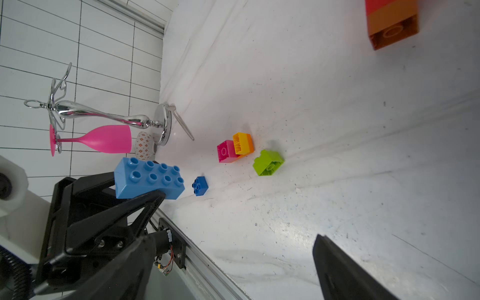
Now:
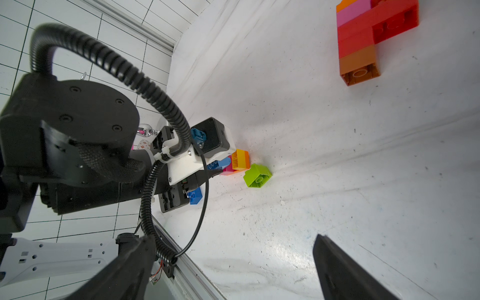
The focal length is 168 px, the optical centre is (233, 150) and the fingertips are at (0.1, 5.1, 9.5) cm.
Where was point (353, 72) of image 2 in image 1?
[385, 31]
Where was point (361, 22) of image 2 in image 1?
out of view
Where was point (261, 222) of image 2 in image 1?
[274, 211]
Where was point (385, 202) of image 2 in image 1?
[425, 185]
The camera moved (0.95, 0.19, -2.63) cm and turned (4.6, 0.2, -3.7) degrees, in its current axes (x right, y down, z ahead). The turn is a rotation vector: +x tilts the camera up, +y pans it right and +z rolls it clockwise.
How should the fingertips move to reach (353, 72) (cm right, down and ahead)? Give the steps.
Match in image 1: (385, 31)
Lens distortion: small
Without the rotation = (385, 31) rotated by (-4.6, -0.2, 3.7) degrees = (383, 60)
Shift in x = 383 - 353 = 30 px
Pixels from centre = 383 - 233 = 150 px
Depth = (focal length * move right - pixels from centre * move ahead) / shift = (168 * 0.95 - 150 * (-2.63)) / 30 = (159.6 - (-394.5)) / 30 = 554.1 / 30 = 18.5 cm
Right of the camera ~ 13.2 cm
Down from the camera ~ -8.0 cm
Offset = (right, down, depth) - fingertips = (13.2, -8.0, 18.5) - (0.1, 5.1, 9.5) = (13.1, -13.1, 9.0) cm
Between the fingers? no
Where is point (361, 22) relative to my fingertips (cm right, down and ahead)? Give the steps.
Match in image 1: out of view, so can't triangulate
Estimated depth ~ 17.9 cm
Right of the camera ~ 13.7 cm
Down from the camera ~ -12.7 cm
Offset = (right, down, depth) - fingertips = (13.7, -12.7, 17.9) - (0.1, 5.1, 9.5) = (13.6, -17.8, 8.4) cm
Between the fingers? no
